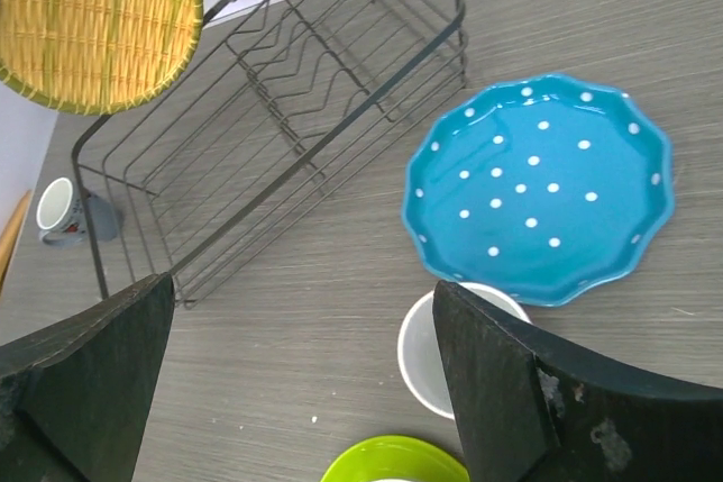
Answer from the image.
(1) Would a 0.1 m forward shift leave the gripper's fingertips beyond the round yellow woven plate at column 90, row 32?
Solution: No.
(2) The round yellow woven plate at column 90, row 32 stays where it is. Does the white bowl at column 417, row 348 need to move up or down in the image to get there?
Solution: Up.
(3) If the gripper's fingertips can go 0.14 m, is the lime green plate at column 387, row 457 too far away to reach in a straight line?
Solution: Yes.
